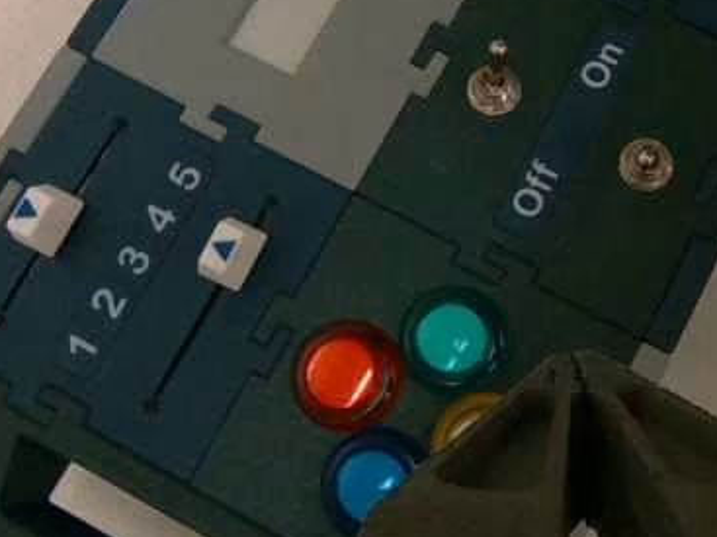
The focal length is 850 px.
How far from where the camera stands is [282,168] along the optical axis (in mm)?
275

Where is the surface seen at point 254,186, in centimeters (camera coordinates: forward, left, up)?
(27.6, 3.1, 2.6)

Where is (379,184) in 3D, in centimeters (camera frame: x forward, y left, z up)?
(26.8, -0.8, 2.6)

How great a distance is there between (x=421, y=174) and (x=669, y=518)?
0.194m

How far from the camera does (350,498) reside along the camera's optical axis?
25.1 centimetres

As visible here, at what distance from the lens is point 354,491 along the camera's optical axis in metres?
0.251

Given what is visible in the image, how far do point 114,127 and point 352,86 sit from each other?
0.077 meters

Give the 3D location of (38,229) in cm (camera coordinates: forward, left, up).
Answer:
(27.7, 9.4, 1.2)

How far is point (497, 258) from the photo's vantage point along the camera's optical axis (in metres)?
0.256

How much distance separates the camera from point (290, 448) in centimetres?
26.0

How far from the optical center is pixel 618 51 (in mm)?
260

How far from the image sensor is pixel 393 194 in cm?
26.6

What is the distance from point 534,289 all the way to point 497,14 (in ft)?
0.299

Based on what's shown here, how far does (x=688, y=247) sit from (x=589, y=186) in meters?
0.036

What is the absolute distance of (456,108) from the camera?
267 millimetres

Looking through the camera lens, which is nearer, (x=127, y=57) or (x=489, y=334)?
(x=489, y=334)

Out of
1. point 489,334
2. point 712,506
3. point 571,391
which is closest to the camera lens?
point 712,506

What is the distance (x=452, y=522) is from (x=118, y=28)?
252mm

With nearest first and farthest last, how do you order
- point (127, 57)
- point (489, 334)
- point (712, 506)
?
point (712, 506) < point (489, 334) < point (127, 57)

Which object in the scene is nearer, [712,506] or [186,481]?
[712,506]

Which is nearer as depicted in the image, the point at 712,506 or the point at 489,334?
the point at 712,506

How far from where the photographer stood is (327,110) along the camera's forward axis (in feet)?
0.905
